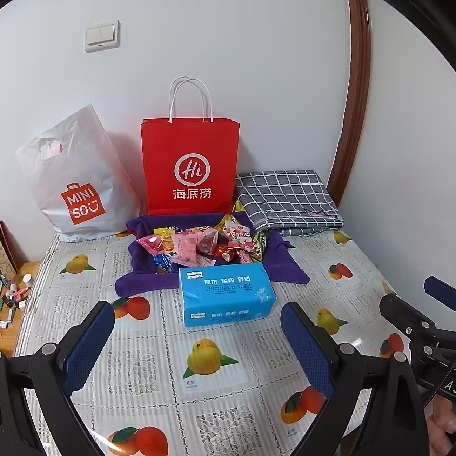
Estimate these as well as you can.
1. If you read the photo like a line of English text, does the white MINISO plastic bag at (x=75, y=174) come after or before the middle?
before
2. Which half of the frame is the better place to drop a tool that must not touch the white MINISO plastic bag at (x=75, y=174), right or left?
right
